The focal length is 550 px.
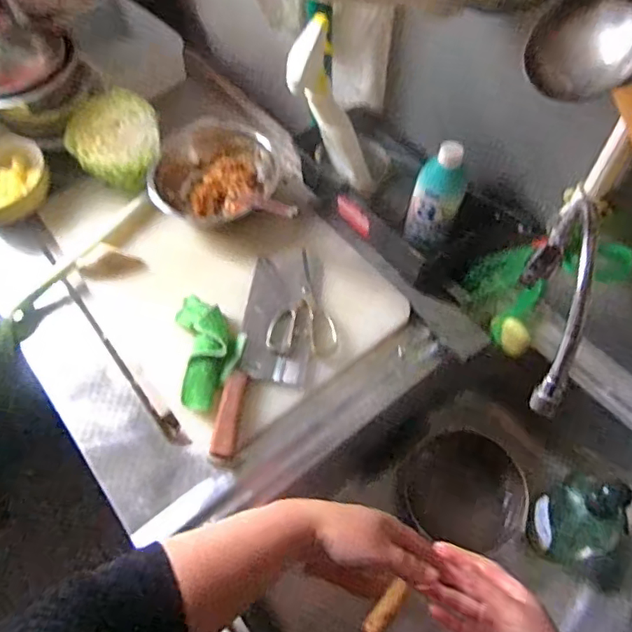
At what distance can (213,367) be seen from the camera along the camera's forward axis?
0.74 meters

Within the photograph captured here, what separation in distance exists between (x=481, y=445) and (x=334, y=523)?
1.609 ft

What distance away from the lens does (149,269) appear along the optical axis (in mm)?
866

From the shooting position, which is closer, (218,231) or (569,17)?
(569,17)

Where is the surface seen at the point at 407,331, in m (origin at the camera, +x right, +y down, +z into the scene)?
(0.134, 0.022, 0.816)

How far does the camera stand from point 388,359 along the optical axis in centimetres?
79.8

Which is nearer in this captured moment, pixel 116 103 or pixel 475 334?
pixel 475 334

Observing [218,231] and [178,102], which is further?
[178,102]

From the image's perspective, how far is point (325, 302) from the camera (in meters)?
0.82

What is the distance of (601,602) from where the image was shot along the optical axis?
788mm

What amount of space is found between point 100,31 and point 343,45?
2.129 feet

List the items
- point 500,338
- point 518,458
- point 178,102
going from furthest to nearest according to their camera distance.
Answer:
point 178,102, point 518,458, point 500,338

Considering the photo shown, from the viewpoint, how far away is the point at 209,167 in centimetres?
94.1

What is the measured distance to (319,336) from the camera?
78.6 cm

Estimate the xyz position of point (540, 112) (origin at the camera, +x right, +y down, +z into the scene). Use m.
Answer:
(0.288, -0.262, 0.705)

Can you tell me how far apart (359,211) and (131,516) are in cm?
52.4

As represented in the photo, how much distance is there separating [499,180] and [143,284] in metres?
0.55

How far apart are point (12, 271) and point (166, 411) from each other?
1.388 ft

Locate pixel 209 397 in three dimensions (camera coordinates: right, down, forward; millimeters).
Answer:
(-142, 108, 738)

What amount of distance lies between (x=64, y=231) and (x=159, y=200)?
17.7 centimetres

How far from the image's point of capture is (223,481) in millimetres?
709

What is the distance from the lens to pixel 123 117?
0.91 m

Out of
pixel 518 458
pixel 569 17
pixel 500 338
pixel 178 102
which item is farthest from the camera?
pixel 178 102
